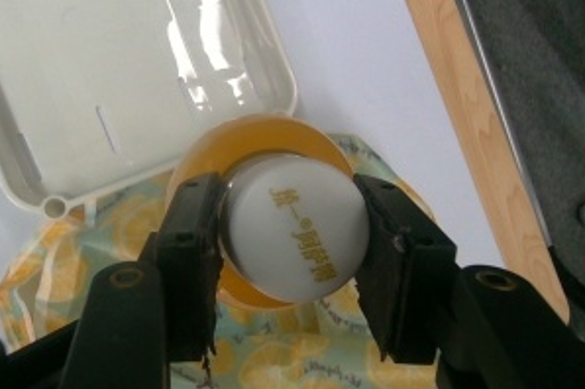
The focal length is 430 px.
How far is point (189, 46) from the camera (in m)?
0.32
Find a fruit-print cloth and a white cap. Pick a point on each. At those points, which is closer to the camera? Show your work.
Fruit-print cloth: pixel (299, 372), depth ≈ 27.0 cm
White cap: pixel (293, 211), depth ≈ 9.0 cm
Depths: 9.0 < 27.0
Answer: white cap
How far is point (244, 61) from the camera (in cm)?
33.6
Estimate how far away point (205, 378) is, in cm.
26.3
